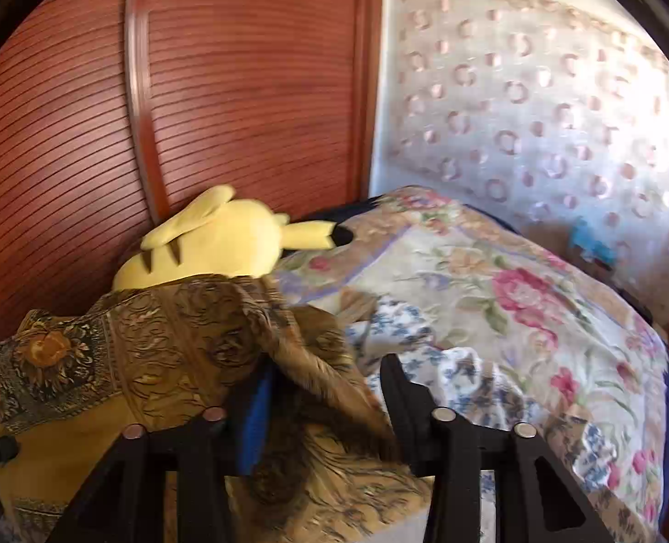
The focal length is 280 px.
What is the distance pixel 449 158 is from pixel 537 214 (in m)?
0.619

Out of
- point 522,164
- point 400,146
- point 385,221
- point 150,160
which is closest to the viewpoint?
point 150,160

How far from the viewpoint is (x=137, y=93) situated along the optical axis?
370 millimetres

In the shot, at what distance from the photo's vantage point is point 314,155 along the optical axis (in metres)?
0.829

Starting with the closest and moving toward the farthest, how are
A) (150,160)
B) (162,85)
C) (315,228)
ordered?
(162,85), (150,160), (315,228)

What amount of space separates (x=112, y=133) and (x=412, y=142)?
1.684 meters

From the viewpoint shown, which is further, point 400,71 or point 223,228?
point 400,71

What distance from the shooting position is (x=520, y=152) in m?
1.220

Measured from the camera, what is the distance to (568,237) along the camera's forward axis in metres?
1.197

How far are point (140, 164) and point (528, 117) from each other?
1.664 meters

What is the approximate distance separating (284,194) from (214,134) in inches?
11.79

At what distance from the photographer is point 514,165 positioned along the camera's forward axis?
127.9cm

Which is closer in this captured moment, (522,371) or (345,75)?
(522,371)

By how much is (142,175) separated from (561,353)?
1.072 meters

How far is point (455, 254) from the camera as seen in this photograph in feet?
2.647

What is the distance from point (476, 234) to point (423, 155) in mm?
966

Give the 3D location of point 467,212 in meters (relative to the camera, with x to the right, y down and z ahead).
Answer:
(0.524, -0.240, 1.033)

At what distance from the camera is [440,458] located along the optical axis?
5.8 centimetres

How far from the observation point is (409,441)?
67 mm

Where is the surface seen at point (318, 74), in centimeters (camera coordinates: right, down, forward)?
(-4.0, -56.8, 67.6)

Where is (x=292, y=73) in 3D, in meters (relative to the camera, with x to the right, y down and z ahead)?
(-0.105, -0.527, 0.616)

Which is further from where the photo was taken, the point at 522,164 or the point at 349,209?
the point at 522,164

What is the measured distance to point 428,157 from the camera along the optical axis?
1643 mm
